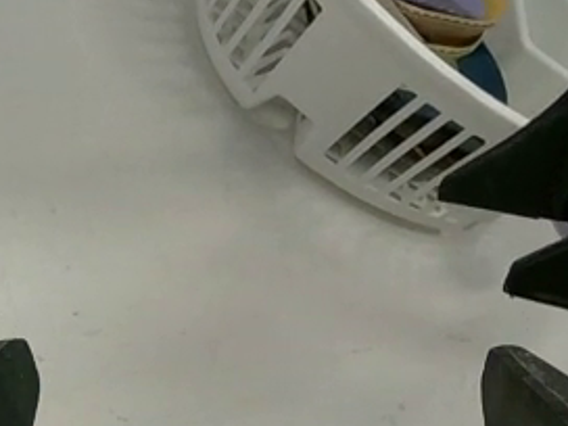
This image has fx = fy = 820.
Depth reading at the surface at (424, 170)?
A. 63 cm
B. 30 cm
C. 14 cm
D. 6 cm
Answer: A
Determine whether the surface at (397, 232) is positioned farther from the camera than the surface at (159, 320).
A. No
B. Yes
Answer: B
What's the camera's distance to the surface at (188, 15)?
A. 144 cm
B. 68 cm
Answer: B
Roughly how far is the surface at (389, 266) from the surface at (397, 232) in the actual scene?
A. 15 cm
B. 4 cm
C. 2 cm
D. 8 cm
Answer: B
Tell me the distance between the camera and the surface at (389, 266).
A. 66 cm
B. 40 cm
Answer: A
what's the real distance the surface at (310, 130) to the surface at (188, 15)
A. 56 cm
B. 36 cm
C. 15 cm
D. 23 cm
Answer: C
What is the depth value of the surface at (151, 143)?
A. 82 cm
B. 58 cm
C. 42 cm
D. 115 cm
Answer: B
